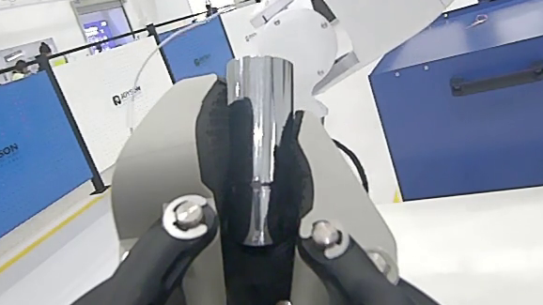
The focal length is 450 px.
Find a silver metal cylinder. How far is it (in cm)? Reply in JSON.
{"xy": [257, 80], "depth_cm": 12.3}
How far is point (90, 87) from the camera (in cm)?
384.4
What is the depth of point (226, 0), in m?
6.556
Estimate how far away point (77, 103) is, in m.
3.697
